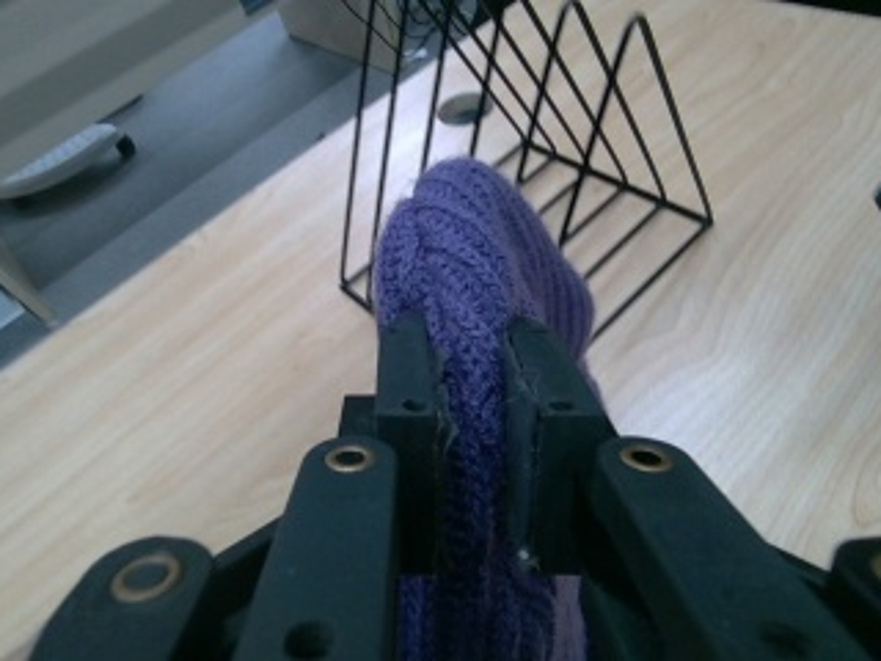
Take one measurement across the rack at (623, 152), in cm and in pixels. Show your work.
True size ≈ 27.6 cm
Edges: (353, 150), (701, 180)
Apparent size = sqrt((701 - 353)^2 + (180 - 150)^2) = 349 px
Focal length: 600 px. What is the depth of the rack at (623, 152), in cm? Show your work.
Depth = focal length * true size / apparent size = 600 * 27.6 / 349 = 47.4 cm
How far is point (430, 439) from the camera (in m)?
0.077
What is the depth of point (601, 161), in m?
0.440
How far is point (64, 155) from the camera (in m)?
1.639
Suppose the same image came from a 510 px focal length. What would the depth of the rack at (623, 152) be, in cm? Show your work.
Depth = focal length * true size / apparent size = 510 * 27.6 / 349 = 40.3 cm
